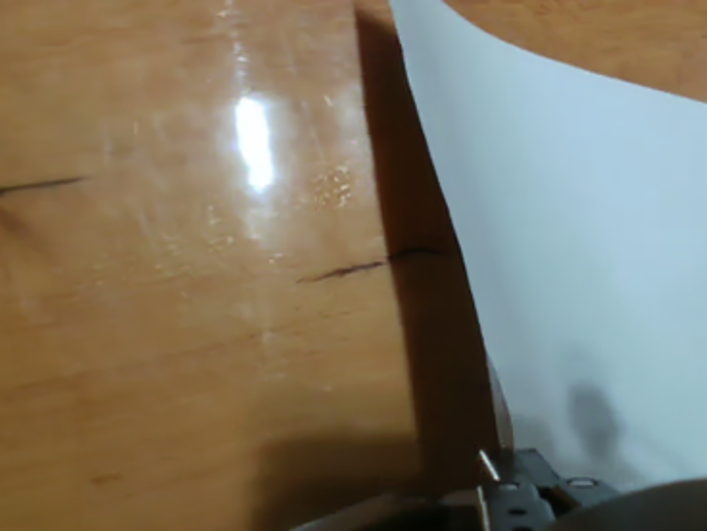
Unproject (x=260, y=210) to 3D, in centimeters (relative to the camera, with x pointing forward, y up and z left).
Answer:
(37.9, 2.4, 4.1)

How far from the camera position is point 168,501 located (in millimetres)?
374

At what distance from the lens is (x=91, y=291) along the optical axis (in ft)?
1.22

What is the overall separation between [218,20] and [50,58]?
0.237ft

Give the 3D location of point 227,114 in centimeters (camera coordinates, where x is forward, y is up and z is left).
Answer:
(37.8, 6.5, 5.5)

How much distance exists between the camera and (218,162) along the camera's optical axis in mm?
378

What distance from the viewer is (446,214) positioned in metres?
0.39

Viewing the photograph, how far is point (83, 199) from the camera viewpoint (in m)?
0.37

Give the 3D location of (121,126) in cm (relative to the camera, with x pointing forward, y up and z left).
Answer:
(37.4, 6.0, 9.9)

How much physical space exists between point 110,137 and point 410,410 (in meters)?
0.18

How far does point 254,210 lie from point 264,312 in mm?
45

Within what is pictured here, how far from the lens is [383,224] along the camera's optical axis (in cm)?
38.4

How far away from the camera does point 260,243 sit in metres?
0.38

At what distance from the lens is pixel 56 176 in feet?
1.22

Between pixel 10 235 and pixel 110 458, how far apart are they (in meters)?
0.10

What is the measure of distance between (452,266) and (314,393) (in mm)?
83

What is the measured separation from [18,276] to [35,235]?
0.02m

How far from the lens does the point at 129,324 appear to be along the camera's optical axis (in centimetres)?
37.4
